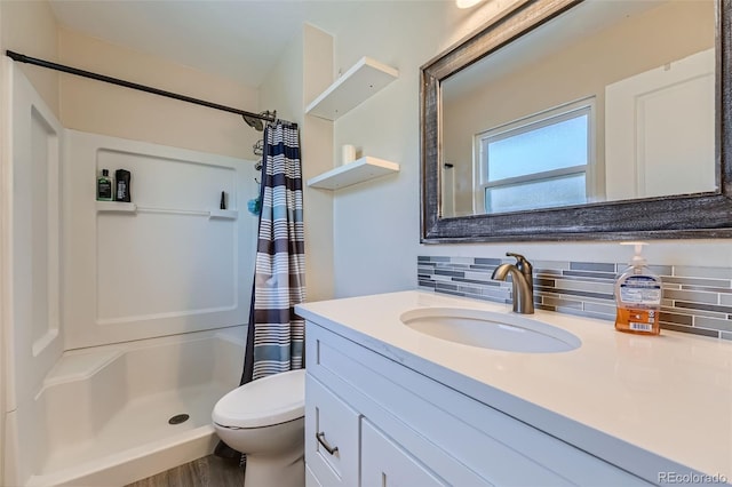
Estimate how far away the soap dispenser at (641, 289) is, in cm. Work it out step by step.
Edges: (640, 243), (635, 333)
True span ≈ 19.3 cm
Span in the image = √((640 - 635)² + (333 - 243)²) = 90 px
Focal length ≈ 300 px
Depth = focal length × true span / span in the image = 300 × 19.3 / 90 = 64.3 cm
